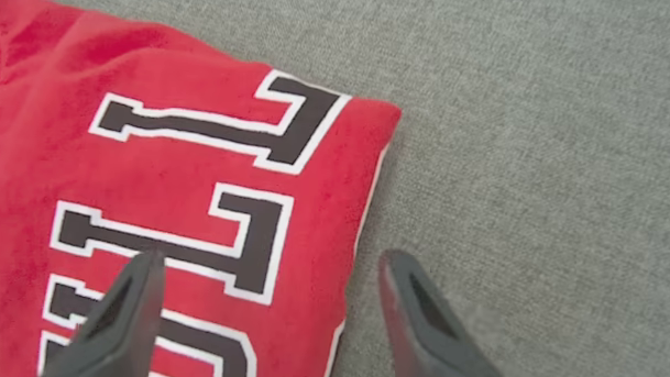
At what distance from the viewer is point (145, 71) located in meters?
0.149

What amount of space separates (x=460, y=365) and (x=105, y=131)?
11.1 centimetres

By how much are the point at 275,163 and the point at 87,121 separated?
57 millimetres

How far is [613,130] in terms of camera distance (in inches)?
5.76

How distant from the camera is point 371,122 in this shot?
0.450 feet

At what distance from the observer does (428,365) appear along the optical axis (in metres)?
0.080

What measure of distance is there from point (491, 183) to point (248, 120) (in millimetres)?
67

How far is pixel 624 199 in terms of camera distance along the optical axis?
140 millimetres

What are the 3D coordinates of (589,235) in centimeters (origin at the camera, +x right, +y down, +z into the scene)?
(6.2, 1.2, 13.8)

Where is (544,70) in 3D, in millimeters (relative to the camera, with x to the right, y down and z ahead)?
(58, -33, 157)

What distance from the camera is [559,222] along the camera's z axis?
141 mm

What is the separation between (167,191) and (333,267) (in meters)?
0.046

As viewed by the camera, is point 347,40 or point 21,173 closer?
point 21,173

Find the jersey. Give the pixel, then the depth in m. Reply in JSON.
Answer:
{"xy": [48, 179], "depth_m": 0.142}

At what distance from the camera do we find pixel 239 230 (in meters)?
0.129

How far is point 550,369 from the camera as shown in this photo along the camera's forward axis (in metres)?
0.131

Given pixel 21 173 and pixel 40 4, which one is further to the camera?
pixel 40 4
